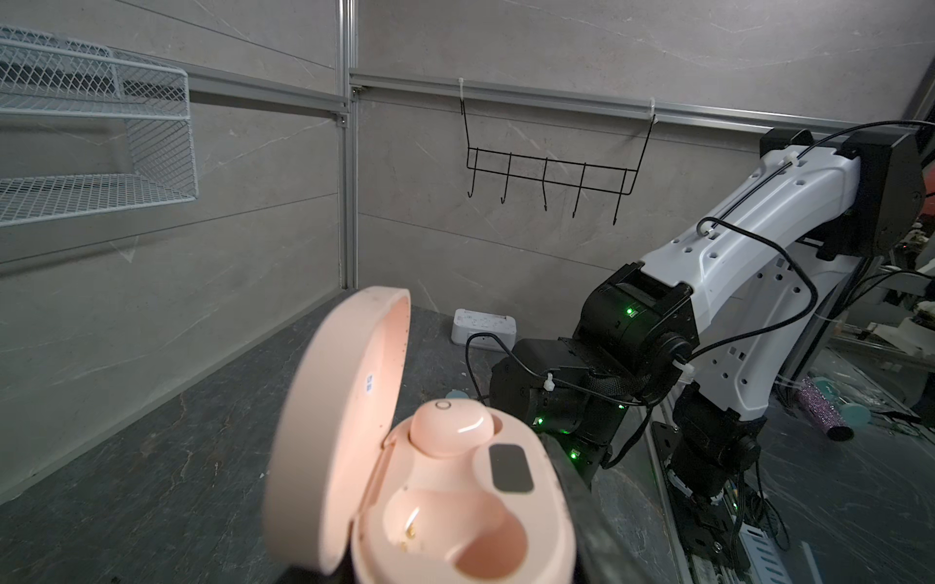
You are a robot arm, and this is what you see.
Q: how long is the peach bud
A: 2.1 cm
Q: The peach bud width?
A: 1.4 cm
Q: How far would I have to move to get from the peach bud @ (449,430) to the peach oval charging case @ (440,505) in a straight line?
A: 1.6 cm
